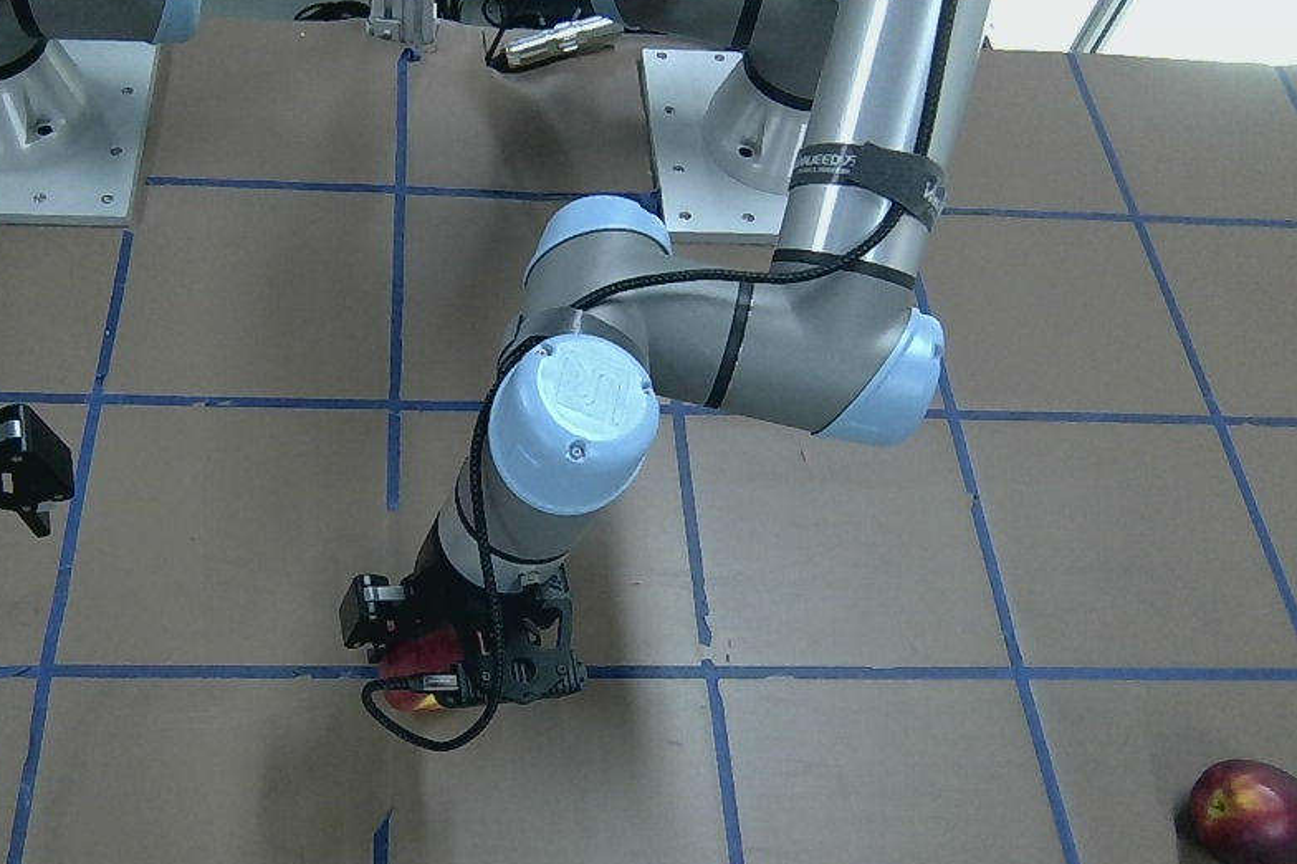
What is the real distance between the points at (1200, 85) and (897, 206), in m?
0.892
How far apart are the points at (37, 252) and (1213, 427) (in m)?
1.045
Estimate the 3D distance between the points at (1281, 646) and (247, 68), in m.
1.053
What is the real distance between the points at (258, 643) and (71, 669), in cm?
13.5
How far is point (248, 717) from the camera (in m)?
0.831
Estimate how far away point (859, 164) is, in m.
0.578
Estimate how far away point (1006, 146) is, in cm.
115.7
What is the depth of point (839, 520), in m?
0.937
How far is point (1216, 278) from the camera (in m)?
1.085
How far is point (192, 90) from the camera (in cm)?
115.0
